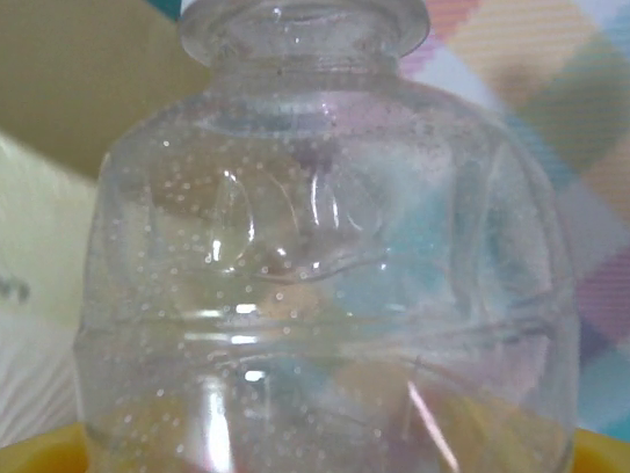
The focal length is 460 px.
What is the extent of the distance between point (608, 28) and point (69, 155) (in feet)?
1.517

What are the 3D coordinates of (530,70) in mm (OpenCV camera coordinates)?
(187, -144, 398)

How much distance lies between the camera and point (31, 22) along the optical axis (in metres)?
0.316

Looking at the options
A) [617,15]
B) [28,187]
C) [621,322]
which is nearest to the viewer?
[28,187]

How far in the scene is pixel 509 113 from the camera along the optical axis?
41.3 centimetres

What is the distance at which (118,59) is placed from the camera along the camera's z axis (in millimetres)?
359

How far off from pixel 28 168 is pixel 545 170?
419 millimetres

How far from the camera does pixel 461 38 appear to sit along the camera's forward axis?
0.397 metres

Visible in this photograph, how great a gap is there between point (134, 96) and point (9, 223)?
246mm

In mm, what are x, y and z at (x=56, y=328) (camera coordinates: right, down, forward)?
(-115, 41, 198)

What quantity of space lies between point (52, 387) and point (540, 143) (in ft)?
1.394

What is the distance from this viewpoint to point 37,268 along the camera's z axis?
0.564ft

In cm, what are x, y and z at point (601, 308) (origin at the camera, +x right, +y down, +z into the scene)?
(29.7, 7.5, 47.0)

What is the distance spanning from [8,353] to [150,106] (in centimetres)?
23.9

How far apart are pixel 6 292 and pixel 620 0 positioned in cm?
46.5

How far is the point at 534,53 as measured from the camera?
393 mm

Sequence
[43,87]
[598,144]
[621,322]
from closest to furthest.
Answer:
1. [43,87]
2. [598,144]
3. [621,322]

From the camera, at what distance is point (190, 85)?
1.215 feet

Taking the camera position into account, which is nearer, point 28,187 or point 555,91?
point 28,187

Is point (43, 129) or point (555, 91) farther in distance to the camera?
point (555, 91)

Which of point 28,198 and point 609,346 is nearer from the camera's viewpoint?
point 28,198

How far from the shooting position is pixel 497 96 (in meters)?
0.410

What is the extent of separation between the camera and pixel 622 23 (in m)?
0.375
